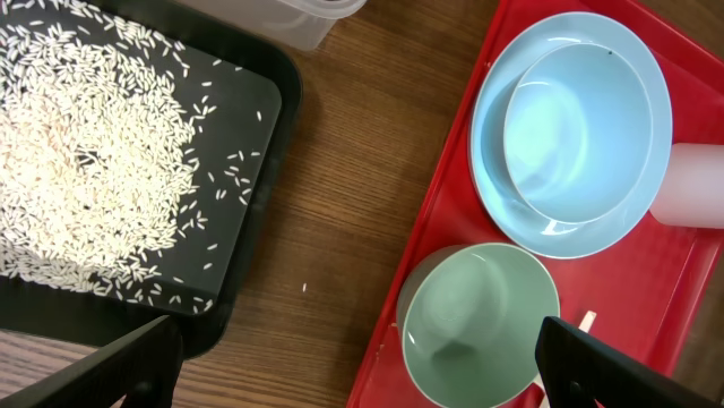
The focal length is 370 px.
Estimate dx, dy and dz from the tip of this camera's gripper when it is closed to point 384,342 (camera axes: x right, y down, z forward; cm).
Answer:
(1.7, 7.1, 18.5)

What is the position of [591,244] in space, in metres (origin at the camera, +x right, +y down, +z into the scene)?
(0.184, 0.031, 0.294)

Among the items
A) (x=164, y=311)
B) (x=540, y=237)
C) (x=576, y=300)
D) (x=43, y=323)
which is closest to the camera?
(x=43, y=323)

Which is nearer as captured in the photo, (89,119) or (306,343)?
(89,119)

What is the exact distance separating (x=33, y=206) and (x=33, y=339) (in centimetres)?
8.3

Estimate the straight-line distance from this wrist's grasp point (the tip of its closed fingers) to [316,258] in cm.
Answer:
16.9

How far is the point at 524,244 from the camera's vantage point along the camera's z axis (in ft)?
0.928

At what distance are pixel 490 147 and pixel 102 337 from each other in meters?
0.268

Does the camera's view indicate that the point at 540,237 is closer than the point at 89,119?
No

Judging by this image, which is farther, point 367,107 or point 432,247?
point 432,247

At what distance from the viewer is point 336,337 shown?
27.2 centimetres

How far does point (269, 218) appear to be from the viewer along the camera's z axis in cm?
25.0

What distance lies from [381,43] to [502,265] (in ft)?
0.608

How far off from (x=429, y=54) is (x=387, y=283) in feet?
0.560

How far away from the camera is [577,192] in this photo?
0.293 meters

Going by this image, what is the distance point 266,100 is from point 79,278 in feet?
0.519

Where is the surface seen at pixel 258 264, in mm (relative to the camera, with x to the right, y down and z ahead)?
(-71, 40, 252)

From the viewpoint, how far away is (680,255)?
0.346m

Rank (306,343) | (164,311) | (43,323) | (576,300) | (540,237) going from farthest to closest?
(576,300), (540,237), (306,343), (164,311), (43,323)

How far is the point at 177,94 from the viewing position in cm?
22.3

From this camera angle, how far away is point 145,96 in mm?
219

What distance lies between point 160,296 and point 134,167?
0.083 metres

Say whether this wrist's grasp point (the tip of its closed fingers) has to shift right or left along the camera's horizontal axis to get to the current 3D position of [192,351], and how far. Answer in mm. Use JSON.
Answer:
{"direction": "left", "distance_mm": 97}

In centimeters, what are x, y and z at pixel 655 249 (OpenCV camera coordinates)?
(27.3, 4.1, 33.8)

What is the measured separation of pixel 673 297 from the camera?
1.145 ft

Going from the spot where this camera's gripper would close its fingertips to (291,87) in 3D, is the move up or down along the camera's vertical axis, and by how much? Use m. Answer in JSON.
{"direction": "up", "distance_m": 0.105}

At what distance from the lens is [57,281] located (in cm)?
21.9
